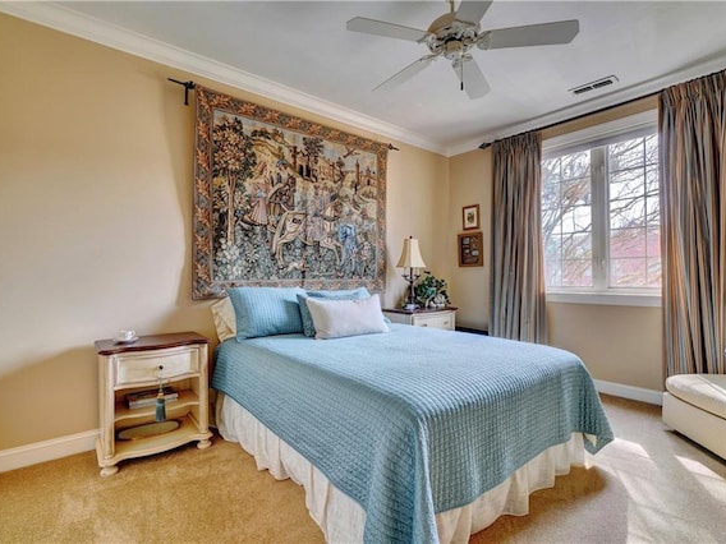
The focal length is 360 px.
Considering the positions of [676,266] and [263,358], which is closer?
[263,358]

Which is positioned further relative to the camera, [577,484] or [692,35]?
[692,35]

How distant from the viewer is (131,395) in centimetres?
234

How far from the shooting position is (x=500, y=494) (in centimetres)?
160

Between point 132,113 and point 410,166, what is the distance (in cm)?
282

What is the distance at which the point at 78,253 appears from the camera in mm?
2278

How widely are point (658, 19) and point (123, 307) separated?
388 cm

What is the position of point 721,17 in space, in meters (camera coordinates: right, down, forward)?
(2.19, -1.56, 2.24)

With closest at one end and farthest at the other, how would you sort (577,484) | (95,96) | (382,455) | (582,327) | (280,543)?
1. (382,455)
2. (280,543)
3. (577,484)
4. (95,96)
5. (582,327)

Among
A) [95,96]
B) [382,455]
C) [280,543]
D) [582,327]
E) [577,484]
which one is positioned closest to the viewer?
[382,455]

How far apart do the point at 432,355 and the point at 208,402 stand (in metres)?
1.68

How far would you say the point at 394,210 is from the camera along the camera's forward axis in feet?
13.5

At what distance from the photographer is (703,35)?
94.7 inches

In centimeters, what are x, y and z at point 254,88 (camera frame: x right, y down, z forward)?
(-89, -152, 300)

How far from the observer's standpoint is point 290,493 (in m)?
1.84

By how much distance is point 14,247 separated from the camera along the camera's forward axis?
2.09m

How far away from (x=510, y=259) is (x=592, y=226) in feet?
2.61

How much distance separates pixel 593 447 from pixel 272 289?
2.31m

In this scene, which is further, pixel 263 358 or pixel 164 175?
pixel 164 175

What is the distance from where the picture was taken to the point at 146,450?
215 cm

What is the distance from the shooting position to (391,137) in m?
4.09

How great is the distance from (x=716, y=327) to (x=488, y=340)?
68.5 inches

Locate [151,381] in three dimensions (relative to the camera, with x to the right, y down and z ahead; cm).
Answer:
(-126, 65, 216)
